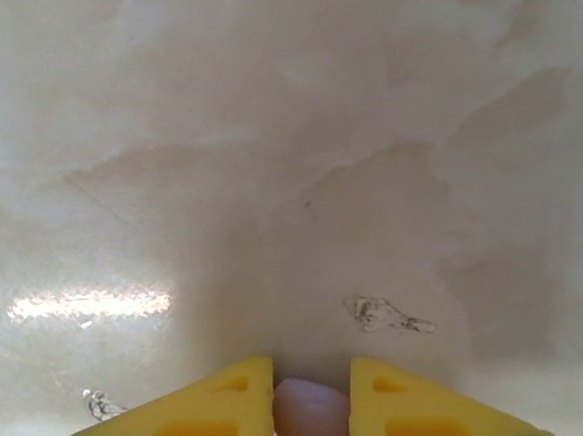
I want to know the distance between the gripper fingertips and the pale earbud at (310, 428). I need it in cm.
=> 0.7 centimeters.
